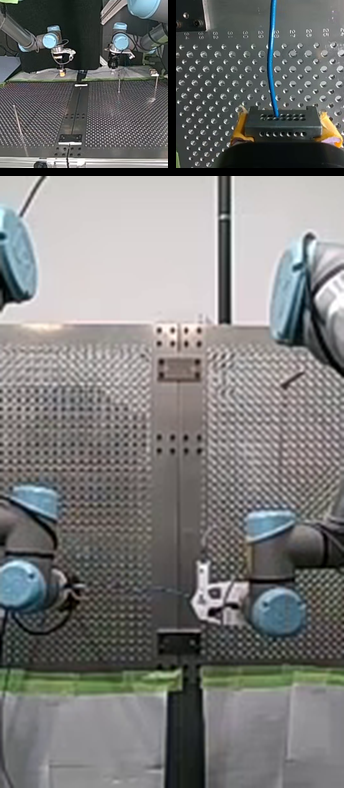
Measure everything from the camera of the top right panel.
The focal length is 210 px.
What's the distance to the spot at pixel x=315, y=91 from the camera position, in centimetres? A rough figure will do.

approx. 28 centimetres

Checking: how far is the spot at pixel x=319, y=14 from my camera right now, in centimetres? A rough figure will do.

approx. 24 centimetres

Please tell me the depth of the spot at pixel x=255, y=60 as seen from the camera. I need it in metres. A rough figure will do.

approx. 0.28 metres

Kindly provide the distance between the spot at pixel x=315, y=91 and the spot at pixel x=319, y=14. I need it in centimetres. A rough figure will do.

approx. 10 centimetres

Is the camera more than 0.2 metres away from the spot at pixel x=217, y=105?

yes

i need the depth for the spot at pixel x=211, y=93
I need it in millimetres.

approx. 310 millimetres

